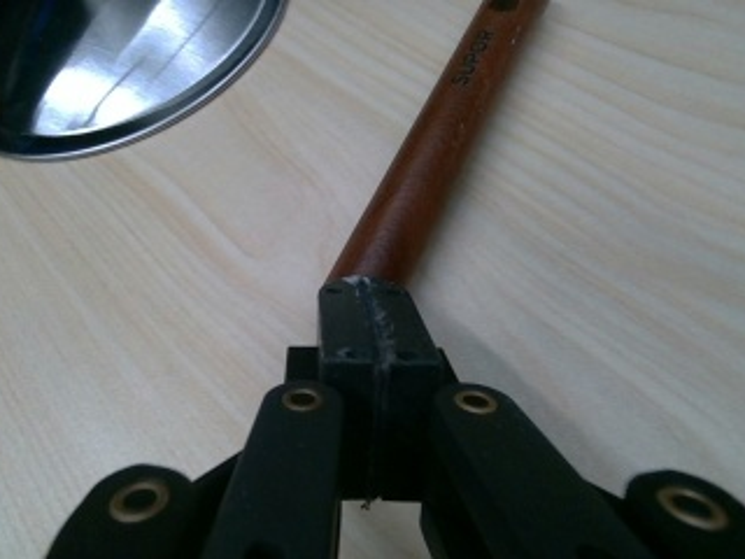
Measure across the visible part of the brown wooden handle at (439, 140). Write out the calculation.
True size: about 1.3 cm
Edge pixels: (414, 126), (465, 154)
Size in pixels = sqrt((465 - 414)^2 + (154 - 126)^2) = 58 px
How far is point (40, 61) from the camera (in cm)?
19.2
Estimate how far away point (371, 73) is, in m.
0.164
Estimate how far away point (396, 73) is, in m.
0.162
